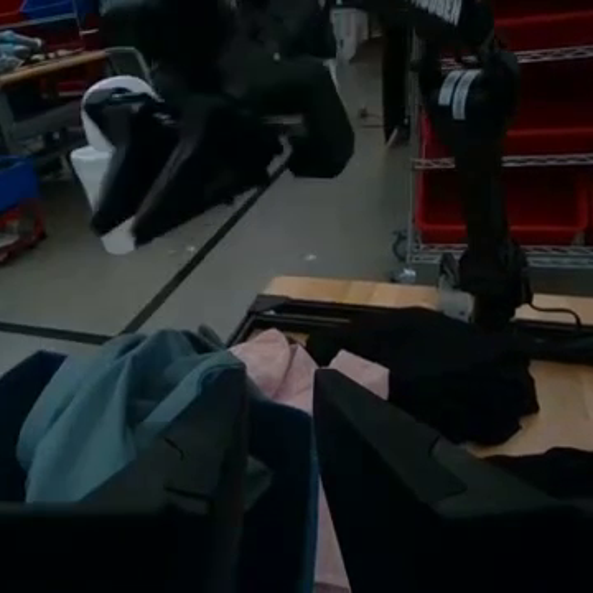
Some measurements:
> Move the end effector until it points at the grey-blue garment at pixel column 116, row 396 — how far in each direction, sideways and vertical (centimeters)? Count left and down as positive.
6.5, 7.0
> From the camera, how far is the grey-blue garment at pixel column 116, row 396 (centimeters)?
24.7
